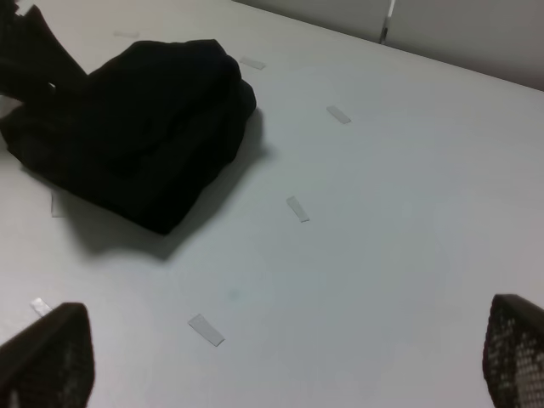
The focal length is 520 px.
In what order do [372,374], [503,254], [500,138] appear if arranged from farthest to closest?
1. [500,138]
2. [503,254]
3. [372,374]

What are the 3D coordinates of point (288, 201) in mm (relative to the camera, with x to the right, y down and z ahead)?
(14, -3, 477)

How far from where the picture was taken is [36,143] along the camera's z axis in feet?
1.45

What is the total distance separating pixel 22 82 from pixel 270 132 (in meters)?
0.23

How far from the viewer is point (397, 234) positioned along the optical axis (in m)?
0.46

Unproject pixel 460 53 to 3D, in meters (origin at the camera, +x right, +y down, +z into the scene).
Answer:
(0.229, -0.185, 0.642)

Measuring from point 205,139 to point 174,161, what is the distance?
3.5 cm

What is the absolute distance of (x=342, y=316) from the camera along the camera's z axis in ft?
1.33

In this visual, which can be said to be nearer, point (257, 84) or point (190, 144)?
point (190, 144)

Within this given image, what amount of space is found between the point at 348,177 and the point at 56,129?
0.27 meters

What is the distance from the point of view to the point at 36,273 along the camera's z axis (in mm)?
403

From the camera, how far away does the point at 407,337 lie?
1.312 ft

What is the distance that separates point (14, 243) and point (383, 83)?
422mm

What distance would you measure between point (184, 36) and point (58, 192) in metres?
0.28

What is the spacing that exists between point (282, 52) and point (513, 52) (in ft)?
0.90

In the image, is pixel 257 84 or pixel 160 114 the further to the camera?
pixel 257 84

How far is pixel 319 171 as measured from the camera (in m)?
0.51

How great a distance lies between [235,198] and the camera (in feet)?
1.55

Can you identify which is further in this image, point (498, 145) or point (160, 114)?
point (498, 145)

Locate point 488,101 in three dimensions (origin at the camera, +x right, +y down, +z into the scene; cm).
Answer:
(24.7, -11.9, 60.2)

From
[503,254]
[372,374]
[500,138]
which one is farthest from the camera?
[500,138]

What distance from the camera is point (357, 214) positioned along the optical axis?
1.558 ft

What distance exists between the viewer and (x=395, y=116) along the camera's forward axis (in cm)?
57.2
